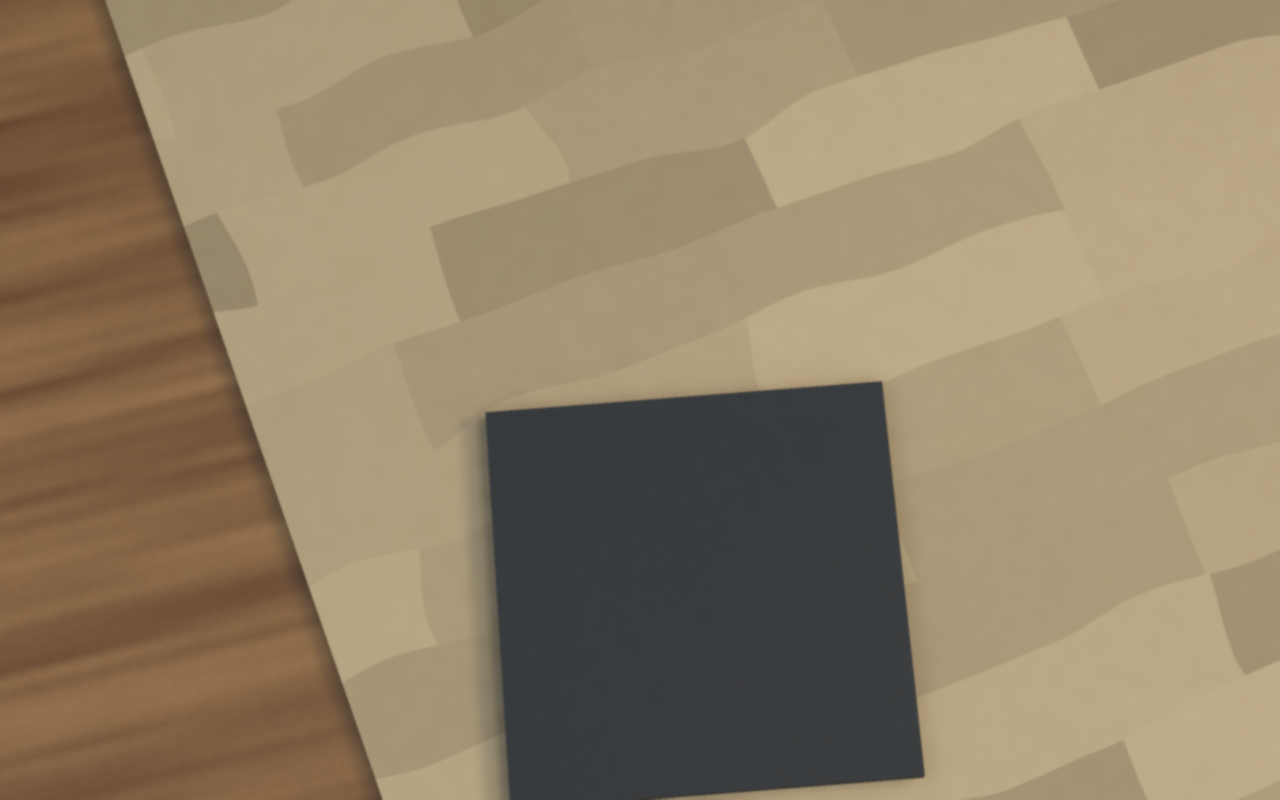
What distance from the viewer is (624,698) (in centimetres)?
41.8

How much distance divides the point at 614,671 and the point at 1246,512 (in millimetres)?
100

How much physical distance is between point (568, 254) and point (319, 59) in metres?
0.053

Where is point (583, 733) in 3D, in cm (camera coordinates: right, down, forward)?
(-0.8, 5.0, 41.7)

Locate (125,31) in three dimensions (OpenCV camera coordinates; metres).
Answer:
(-0.084, -0.060, 0.456)

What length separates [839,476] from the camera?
42.8 centimetres

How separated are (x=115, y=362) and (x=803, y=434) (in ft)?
0.356

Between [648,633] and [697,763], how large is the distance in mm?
21

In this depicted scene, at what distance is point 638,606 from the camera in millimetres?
423

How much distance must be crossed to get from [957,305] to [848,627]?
0.181ft

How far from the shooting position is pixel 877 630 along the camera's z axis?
0.421 m

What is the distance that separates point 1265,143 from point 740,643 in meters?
0.117

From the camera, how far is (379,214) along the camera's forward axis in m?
0.445

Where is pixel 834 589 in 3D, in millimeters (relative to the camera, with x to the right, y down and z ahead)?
(29, 29, 423)

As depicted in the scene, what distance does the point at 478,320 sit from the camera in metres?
0.439

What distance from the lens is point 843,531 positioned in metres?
0.426

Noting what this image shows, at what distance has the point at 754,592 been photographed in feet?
1.388

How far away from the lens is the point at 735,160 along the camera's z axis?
1.466ft
